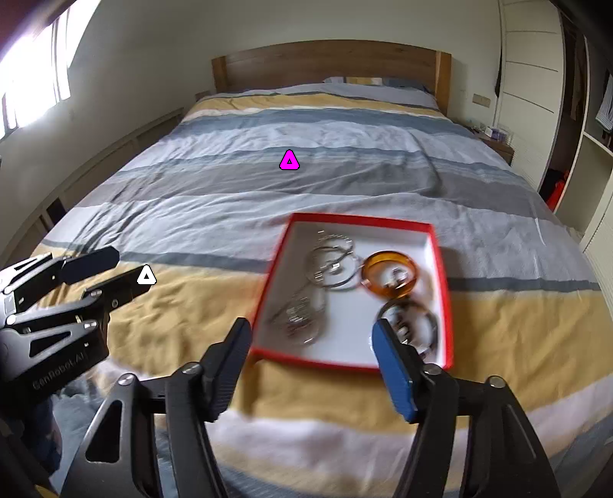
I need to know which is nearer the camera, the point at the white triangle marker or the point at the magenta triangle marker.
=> Closer: the point at the white triangle marker
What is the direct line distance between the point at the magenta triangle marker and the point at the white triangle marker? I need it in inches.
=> It comes to 20.0 inches.
